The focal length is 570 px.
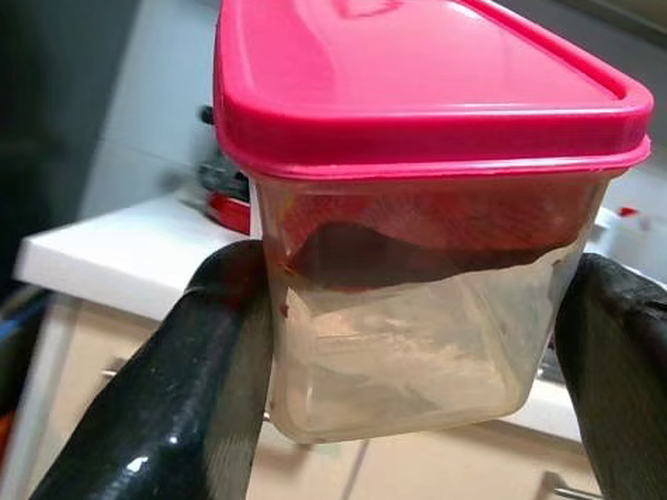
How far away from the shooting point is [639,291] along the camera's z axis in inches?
3.03

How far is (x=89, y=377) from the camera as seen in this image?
0.496 meters

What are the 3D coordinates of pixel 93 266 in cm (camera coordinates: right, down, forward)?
(-19.4, 1.2, 47.9)

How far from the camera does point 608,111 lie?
0.066m

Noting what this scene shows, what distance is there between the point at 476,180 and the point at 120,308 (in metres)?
0.455

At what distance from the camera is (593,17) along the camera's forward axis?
38.83 inches

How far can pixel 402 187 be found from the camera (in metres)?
0.067

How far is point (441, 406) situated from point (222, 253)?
1.90 inches

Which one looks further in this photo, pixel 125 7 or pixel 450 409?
pixel 125 7

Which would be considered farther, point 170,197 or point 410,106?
point 170,197

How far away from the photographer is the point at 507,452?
53.6cm

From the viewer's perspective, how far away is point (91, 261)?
0.482 m

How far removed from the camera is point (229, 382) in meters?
0.068

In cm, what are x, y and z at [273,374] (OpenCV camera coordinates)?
(-1.0, 2.1, 10.1)

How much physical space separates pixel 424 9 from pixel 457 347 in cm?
7.2

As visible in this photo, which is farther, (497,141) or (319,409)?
(319,409)

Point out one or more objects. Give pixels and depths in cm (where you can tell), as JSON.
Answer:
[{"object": "pink lid", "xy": [419, 70], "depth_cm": 8.0}, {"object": "pink-lidded container", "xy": [410, 216], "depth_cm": 7.4}, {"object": "clear container", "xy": [410, 302]}]

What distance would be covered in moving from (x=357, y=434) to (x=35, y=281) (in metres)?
0.432
